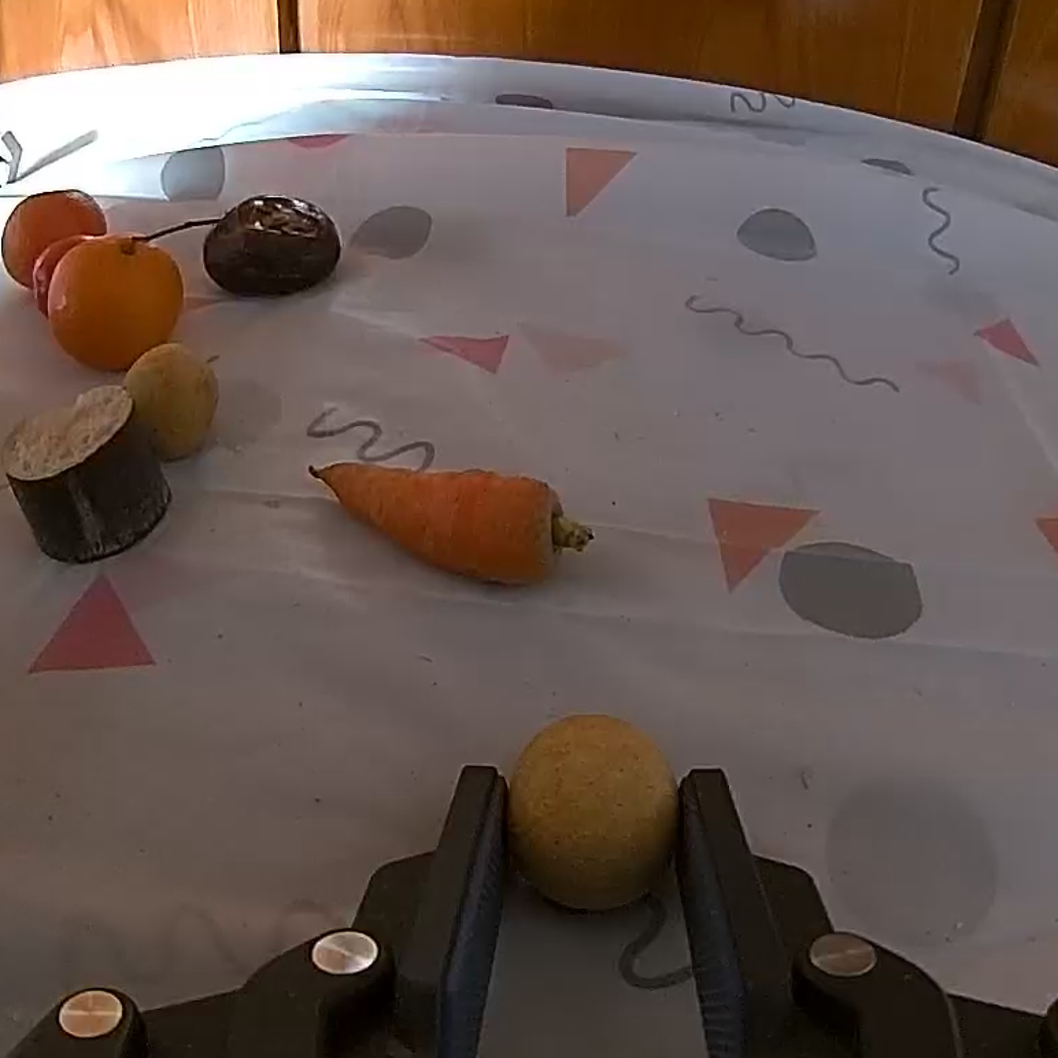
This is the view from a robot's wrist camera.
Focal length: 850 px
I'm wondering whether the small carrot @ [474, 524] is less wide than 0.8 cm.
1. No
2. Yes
1.
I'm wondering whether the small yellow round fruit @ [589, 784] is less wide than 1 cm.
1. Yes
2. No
2.
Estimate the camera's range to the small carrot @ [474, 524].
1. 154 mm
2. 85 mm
1.
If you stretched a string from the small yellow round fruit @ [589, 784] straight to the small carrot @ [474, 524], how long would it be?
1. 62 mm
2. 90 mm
1.
